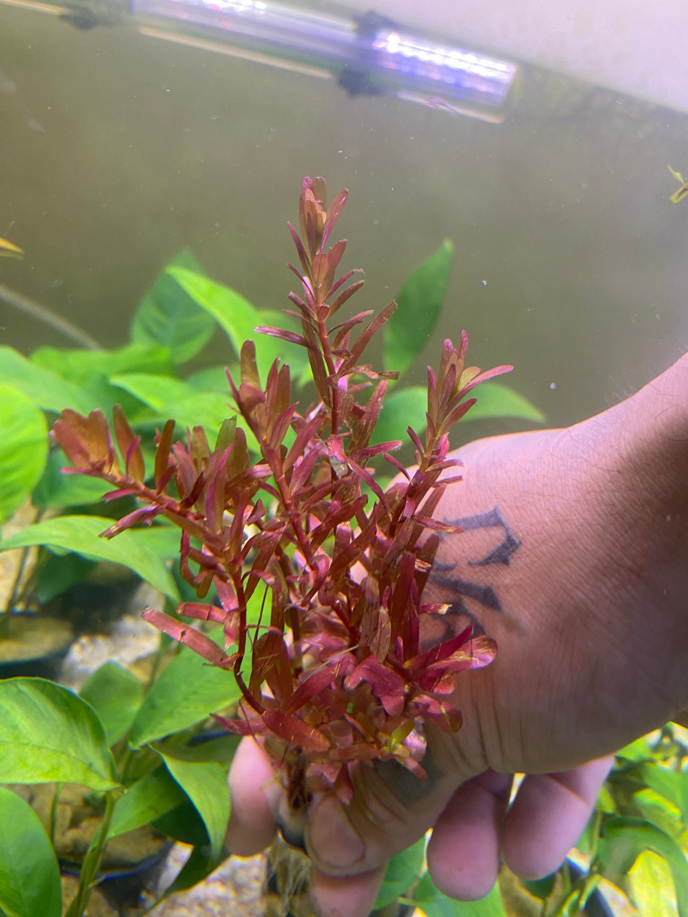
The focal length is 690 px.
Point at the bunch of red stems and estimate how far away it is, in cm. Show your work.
Pixel: (309, 536)
Edge pixels: (304, 182), (346, 797)
Apparent size = sqrt((346 - 304)**2 + (797 - 182)**2) = 616 px
Physical size ~ 14.3 cm
Depth = focal length * physical size / apparent size = 690 * 14.3 / 616 = 16.0 cm
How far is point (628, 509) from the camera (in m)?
0.161
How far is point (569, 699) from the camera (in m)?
0.171
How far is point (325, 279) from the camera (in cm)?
15.6
